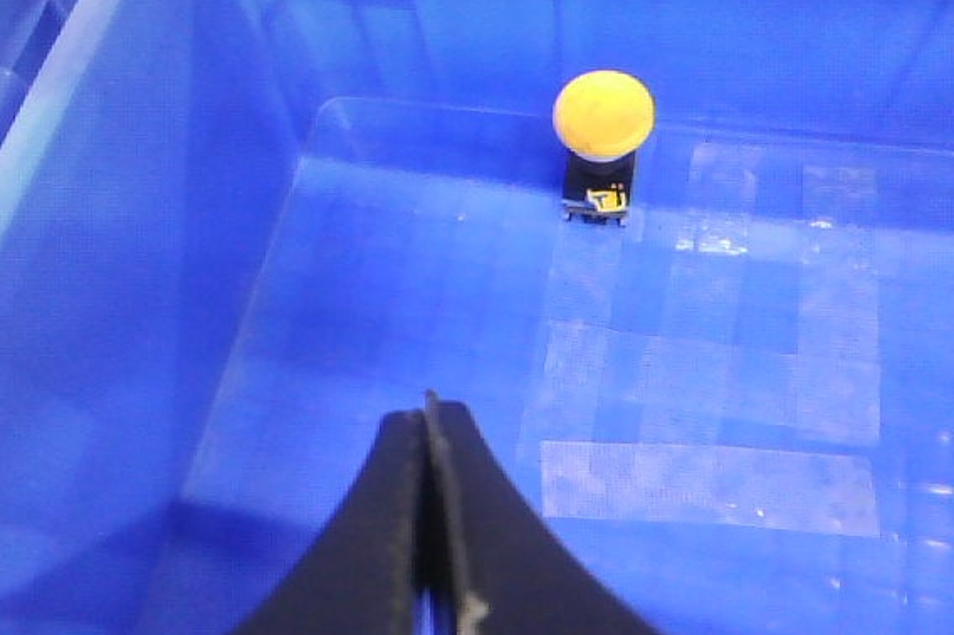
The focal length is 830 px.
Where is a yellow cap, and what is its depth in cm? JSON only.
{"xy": [605, 111], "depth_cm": 32.4}
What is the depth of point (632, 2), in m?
0.331
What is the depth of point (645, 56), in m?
0.358
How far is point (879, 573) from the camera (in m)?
0.311
